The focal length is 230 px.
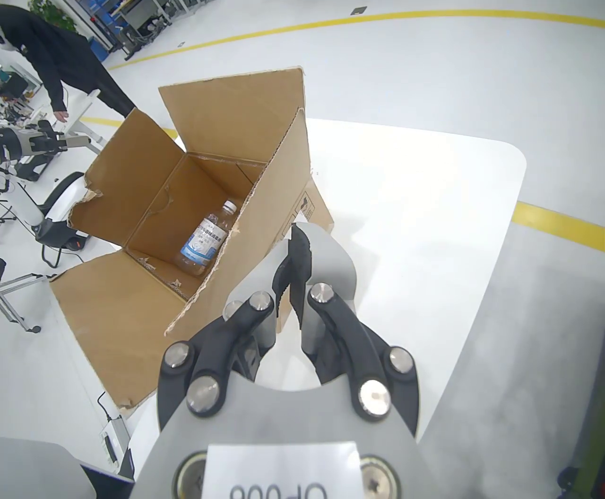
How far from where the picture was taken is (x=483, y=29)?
1.29 m

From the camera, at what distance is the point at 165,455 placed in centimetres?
4.8

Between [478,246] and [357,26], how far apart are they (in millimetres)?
2349

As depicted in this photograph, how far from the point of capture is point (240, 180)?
1.525 ft

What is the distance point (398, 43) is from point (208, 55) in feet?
7.29

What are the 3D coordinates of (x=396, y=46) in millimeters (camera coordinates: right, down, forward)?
(778, -1428, 1513)

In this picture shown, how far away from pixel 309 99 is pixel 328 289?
1868 mm

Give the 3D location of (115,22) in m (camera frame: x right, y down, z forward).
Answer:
(-2.959, -3.785, 3.477)

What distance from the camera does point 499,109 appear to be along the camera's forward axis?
1064mm

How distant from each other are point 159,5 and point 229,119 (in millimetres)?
5408

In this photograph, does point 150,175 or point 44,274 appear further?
point 44,274

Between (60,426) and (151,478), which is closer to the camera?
(151,478)

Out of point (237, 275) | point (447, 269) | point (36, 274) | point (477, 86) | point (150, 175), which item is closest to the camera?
point (237, 275)

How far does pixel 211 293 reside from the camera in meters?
0.20

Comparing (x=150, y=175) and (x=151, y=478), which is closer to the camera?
(x=151, y=478)

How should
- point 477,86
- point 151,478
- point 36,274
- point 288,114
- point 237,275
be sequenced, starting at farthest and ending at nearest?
point 36,274 > point 477,86 > point 288,114 > point 237,275 > point 151,478

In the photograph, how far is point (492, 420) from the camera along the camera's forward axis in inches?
25.90

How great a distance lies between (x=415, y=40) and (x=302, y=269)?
2183 mm

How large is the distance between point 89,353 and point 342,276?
30.0 cm

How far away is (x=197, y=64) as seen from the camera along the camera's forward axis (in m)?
2.61

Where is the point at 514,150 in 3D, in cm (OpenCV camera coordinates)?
(40.2, -16.5, 36.4)

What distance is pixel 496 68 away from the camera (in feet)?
3.79

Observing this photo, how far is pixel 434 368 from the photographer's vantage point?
303 millimetres
